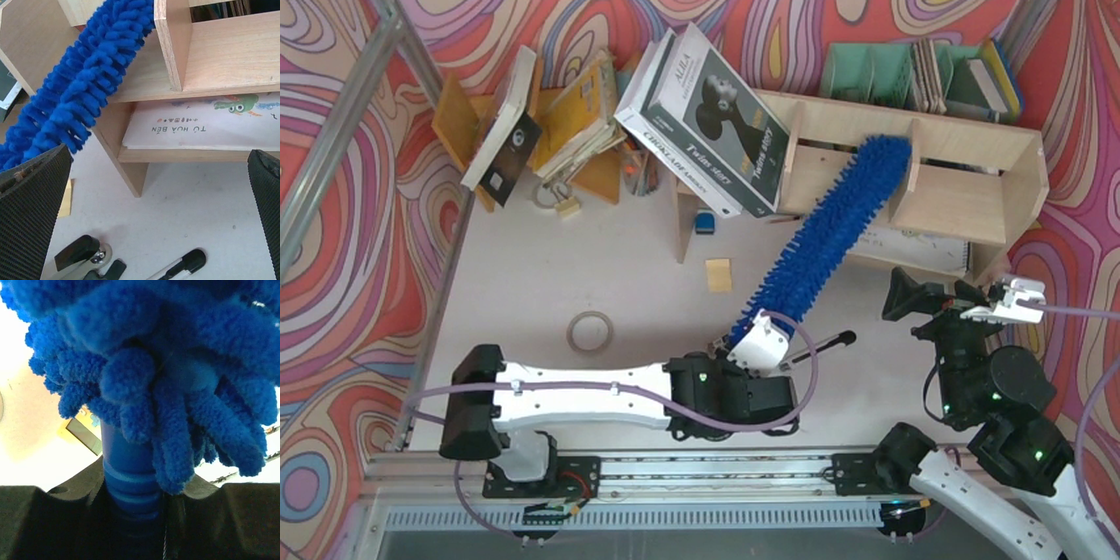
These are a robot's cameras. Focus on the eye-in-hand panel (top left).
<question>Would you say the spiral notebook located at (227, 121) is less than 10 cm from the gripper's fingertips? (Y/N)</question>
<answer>N</answer>
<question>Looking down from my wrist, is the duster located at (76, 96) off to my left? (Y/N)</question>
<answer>Y</answer>
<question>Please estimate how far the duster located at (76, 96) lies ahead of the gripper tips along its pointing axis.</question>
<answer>9.7 cm</answer>
